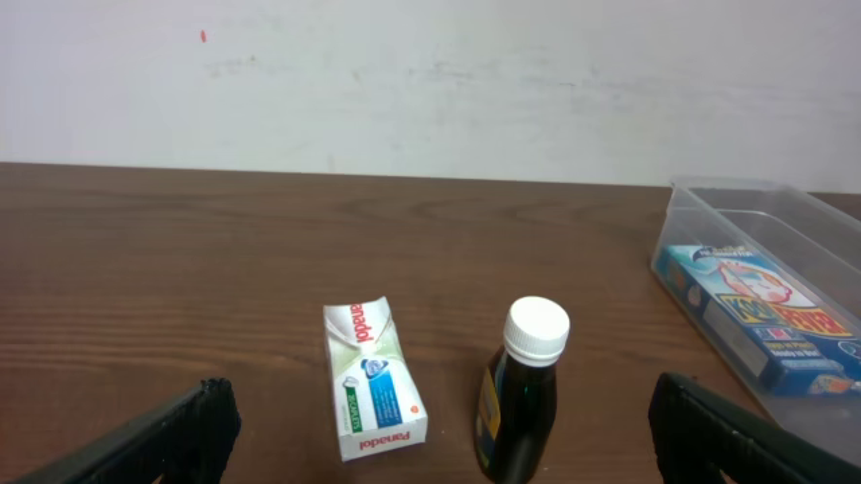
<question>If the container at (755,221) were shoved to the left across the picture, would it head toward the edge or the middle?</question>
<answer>the middle</answer>
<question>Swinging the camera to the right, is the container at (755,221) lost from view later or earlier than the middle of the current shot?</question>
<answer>later</answer>
